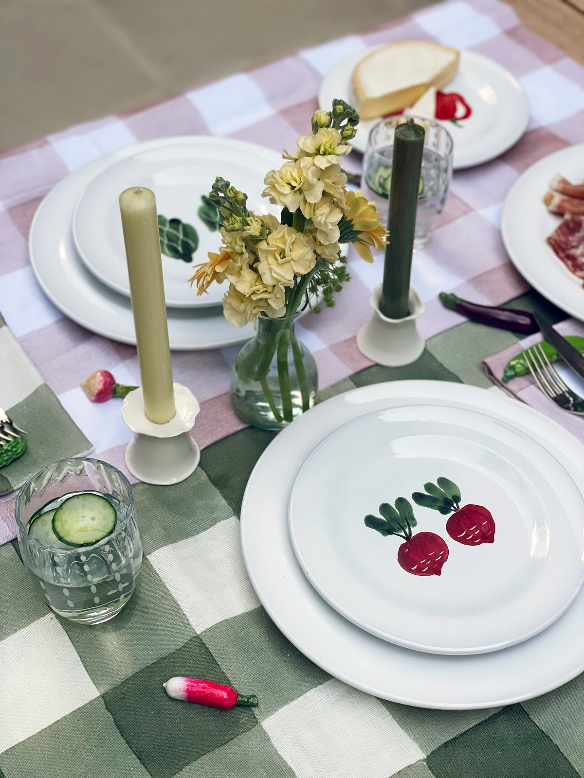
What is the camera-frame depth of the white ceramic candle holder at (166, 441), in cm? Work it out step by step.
Edge pixels: (173, 382), (173, 484)
True span across the view ≈ 11.1 cm
Span in the image = 484 - 382 = 102 px
Focal length ≈ 770 px
Distance from the camera = focal length * true span / span in the image = 770 * 11.1 / 102 = 83.8 cm
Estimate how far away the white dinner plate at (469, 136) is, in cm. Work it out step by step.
Edge pixels: (319, 106), (529, 106)
True span across the view ≈ 35.5 cm
Span in the image = 529 - 319 = 210 px
Distance from the camera = focal length * true span / span in the image = 770 * 35.5 / 210 = 130.2 cm
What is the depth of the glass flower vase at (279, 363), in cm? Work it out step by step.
Edge pixels: (274, 318), (274, 430)
True span across the view ≈ 12.8 cm
Span in the image = 430 - 318 = 112 px
Distance from the camera = focal length * true span / span in the image = 770 * 12.8 / 112 = 88.0 cm
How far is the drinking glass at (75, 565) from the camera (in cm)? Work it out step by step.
Edge pixels: (78, 457), (78, 623)
True span across the view ≈ 15.1 cm
Span in the image = 623 - 457 = 166 px
Distance from the camera = focal length * true span / span in the image = 770 * 15.1 / 166 = 70.0 cm
